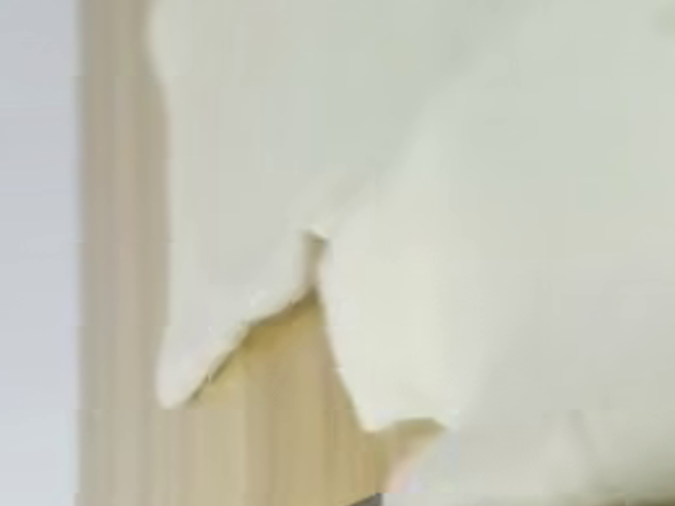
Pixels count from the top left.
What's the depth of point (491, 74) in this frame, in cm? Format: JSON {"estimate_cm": 15.3}
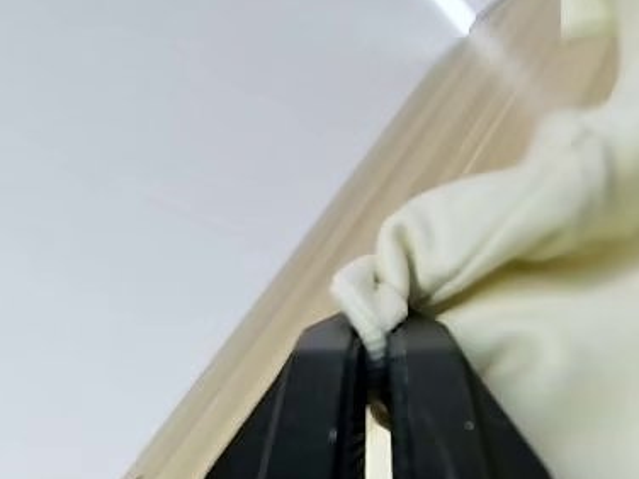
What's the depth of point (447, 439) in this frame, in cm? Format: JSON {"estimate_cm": 6.0}
